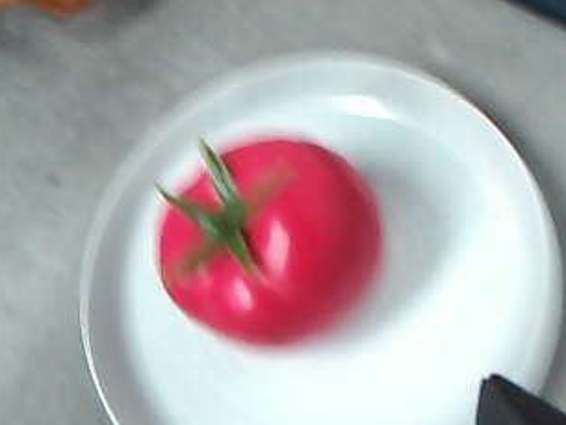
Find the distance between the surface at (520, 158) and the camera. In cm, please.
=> 32
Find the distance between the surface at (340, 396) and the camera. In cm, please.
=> 32
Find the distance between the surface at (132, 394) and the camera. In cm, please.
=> 33
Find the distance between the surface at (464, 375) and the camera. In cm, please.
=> 31
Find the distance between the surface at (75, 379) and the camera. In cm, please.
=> 35
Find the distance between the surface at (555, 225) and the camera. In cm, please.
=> 32
